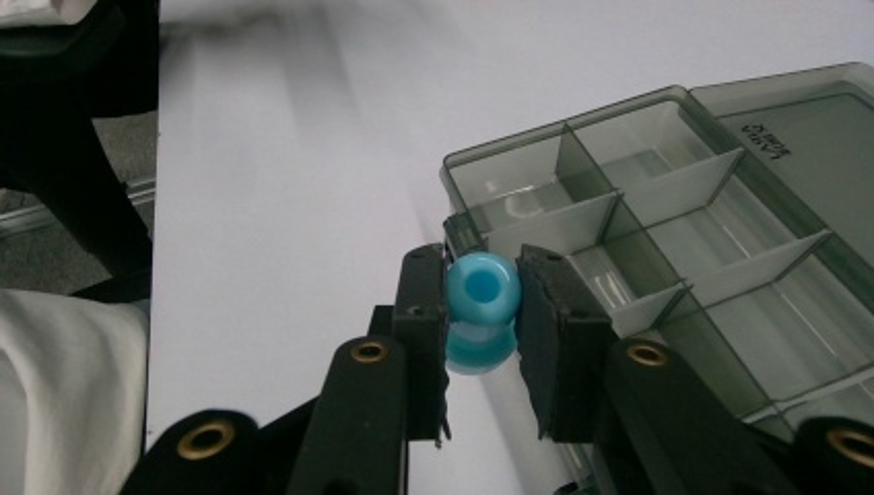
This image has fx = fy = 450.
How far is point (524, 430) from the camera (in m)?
0.185
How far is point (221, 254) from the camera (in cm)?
24.8
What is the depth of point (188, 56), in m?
0.355
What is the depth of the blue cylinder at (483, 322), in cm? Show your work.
Real size ≈ 2.8 cm
Opposite edges: (483, 252), (483, 372)
Size in the image = 372 - 252 = 120 px
Distance from the camera = focal length · real size / size in the image = 450 · 2.8 / 120 = 10.5 cm
